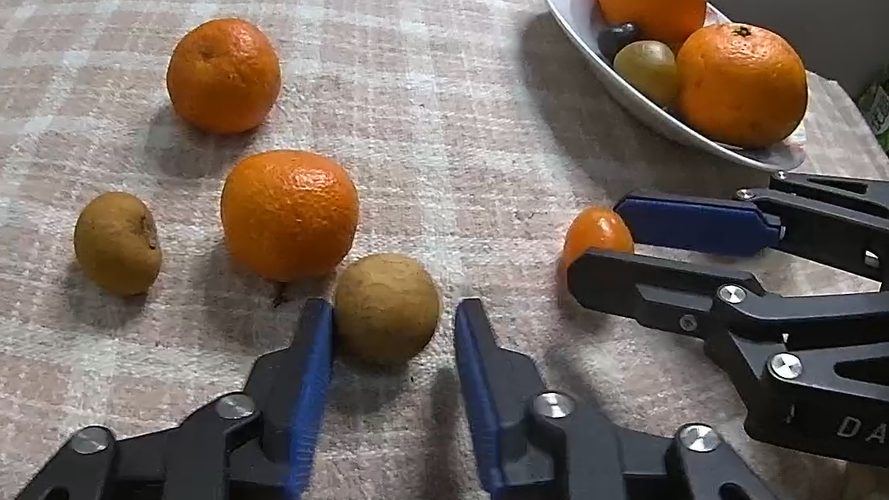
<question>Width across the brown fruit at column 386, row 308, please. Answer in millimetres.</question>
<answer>Roughly 26 mm</answer>
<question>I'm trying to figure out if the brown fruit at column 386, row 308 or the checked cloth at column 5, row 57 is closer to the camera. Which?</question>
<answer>The brown fruit</answer>
